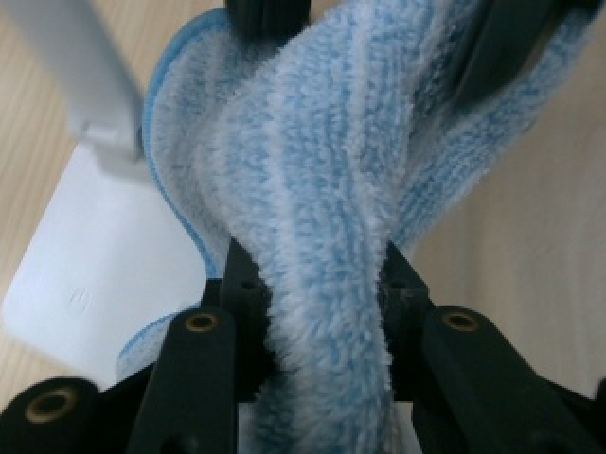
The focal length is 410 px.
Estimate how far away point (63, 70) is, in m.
0.149
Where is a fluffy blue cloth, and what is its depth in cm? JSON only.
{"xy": [315, 150], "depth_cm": 8.0}
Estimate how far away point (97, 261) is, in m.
0.183
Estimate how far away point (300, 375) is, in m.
0.071
